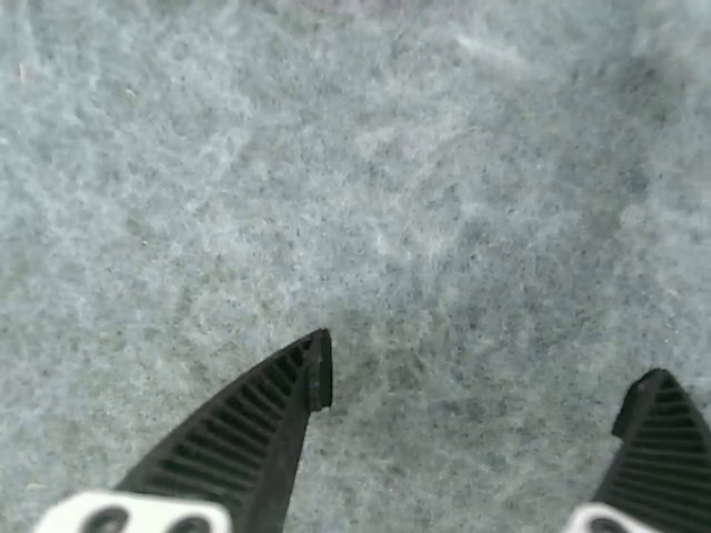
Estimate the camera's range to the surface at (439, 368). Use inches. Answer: 5.3 in
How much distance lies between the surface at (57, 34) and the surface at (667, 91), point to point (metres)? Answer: 0.153 m
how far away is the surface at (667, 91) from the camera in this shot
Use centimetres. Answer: 13.1 cm
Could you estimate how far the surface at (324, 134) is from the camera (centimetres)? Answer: 12.6 cm
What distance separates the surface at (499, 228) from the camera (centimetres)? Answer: 13.1 cm
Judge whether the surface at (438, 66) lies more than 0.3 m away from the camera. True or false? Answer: False
